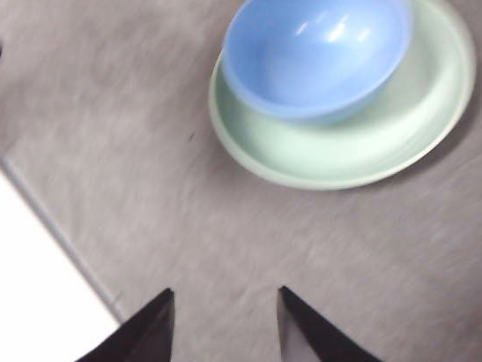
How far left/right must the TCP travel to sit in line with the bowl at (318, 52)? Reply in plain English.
Centering the tool tip on the bowl at (318, 52) calls for a sideways translation of 83 mm to the right.
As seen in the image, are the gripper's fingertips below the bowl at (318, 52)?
Yes.
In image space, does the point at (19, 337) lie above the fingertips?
No.
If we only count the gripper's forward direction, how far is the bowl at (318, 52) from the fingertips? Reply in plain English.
The forward offset of the bowl at (318, 52) from the gripper's fingertips along the gripper's axis is 270 mm.
